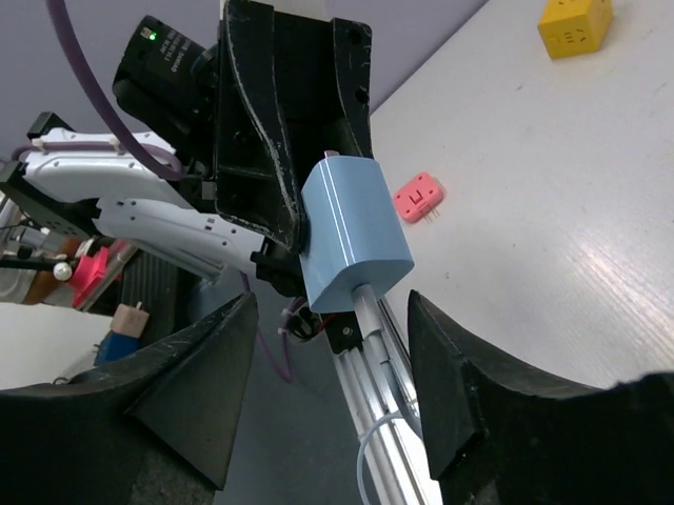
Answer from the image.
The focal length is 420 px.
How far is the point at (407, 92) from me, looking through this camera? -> Its depth is about 72.3 cm.
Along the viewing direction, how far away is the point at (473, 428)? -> That's 6.8 cm.
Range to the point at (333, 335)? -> Maybe 55.8 cm.
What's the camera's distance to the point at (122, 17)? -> About 57.2 cm from the camera.
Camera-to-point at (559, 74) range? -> It's 52.3 cm away.
